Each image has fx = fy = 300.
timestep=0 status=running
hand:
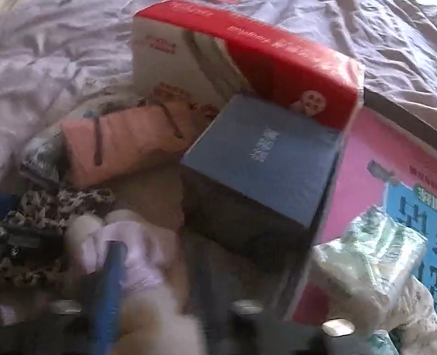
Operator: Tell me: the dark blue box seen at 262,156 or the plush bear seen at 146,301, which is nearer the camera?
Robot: It's the plush bear.
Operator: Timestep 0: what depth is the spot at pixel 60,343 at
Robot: Estimated at 5.8 centimeters.
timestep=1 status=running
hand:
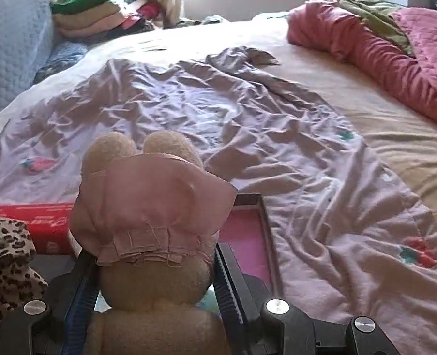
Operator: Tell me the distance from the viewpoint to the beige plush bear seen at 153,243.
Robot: Roughly 9.3 centimeters.
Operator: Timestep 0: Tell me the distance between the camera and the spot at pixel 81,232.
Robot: Looks like 14.3 centimeters.
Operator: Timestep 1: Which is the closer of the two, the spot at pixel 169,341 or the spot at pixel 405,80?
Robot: The closer one is the spot at pixel 169,341.
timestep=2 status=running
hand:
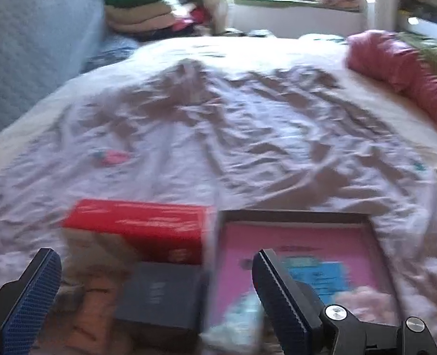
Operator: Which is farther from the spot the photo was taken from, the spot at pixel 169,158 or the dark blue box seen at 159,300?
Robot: Farther: the spot at pixel 169,158
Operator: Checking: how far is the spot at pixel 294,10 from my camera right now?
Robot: Looks like 261.4 centimeters.
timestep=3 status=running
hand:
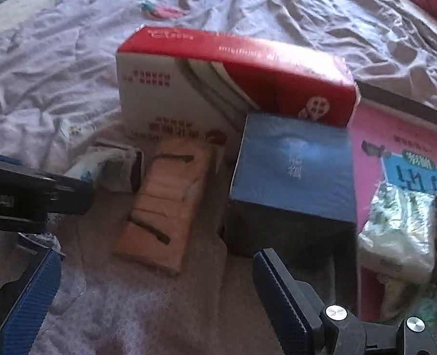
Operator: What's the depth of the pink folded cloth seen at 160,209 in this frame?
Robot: Approximately 19.0 centimeters.
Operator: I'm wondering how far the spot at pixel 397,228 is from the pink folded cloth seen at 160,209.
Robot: ~15.4 centimeters
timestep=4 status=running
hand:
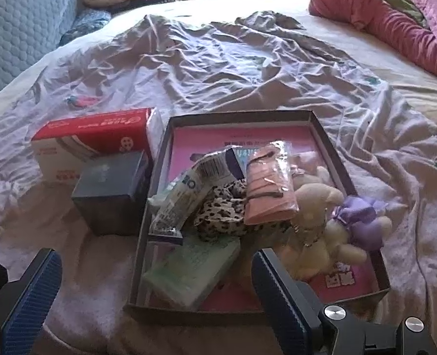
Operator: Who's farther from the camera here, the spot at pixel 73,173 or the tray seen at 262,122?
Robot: The tray seen at 262,122 is deeper.
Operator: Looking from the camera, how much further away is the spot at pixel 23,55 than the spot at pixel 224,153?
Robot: That's about 69.5 centimeters.
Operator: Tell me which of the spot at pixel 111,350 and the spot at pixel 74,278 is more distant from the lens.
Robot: The spot at pixel 74,278 is further away.
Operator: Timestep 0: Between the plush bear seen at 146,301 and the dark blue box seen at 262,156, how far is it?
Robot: Close to 9.4 centimeters.
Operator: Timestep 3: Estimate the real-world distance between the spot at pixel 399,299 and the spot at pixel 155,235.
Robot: Looks like 16.4 centimeters.
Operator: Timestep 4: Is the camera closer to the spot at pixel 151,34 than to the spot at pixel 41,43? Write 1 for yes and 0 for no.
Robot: 1
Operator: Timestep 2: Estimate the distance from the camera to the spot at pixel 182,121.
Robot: About 68.8 centimeters from the camera.
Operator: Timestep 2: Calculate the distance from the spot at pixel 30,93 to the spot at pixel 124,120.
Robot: Roughly 50.8 centimeters in a straight line.
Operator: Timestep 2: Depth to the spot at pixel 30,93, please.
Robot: 88.7 centimeters or so.
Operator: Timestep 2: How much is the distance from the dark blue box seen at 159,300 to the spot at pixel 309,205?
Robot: I'd say 29.1 centimeters.
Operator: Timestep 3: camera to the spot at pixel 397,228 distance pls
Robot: I'd say 16.1 centimeters.
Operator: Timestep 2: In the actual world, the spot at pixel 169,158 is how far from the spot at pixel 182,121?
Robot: Somewhere around 15.1 centimeters.
